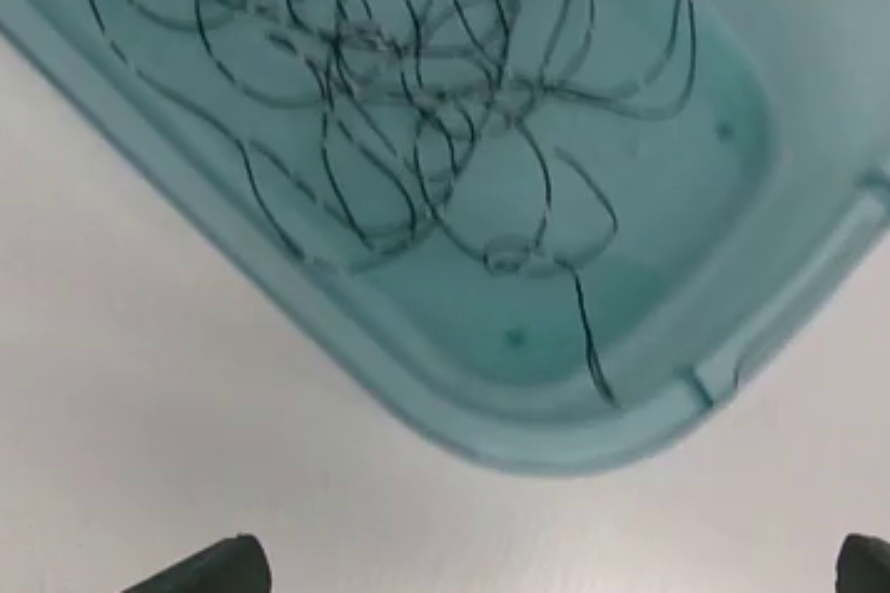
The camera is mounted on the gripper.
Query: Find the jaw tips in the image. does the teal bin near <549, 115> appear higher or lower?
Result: higher
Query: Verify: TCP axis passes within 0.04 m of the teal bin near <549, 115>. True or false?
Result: false
